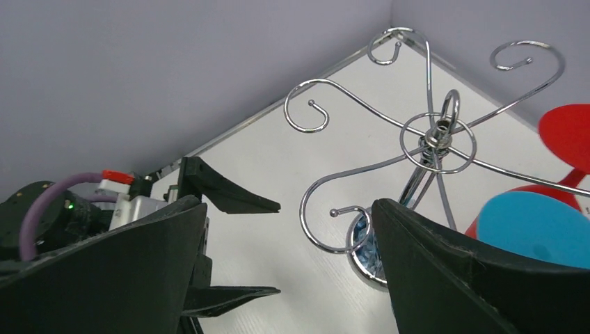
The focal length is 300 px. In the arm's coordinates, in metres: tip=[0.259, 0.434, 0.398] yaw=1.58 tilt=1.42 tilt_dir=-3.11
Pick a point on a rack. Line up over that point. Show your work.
Rack: pixel (435, 147)
Going straight down, the gripper lands at: (332, 301)
Error right in the image ≈ 0.101 m
Error up in the image ≈ 0.069 m
Image right, in the arm's axes = (cos(yaw), sin(yaw)) = (cos(1.58), sin(1.58)) = (-0.009, 1.000)
Image up, in the arm's axes = (-sin(yaw), cos(yaw)) = (-1.000, -0.009)
Move = error right × image right + error up × image up = 0.101 × (-0.009, 1.000) + 0.069 × (-1.000, -0.009) = (-0.070, 0.100) m
Target = tip + move = (0.259, 0.434) + (-0.070, 0.100) = (0.189, 0.534) m
Length of the move = √((-0.070)² + 0.100²) = 0.122 m
Lined up before the move (within 0.02 m)? 0.122 ≥ 0.02, so no
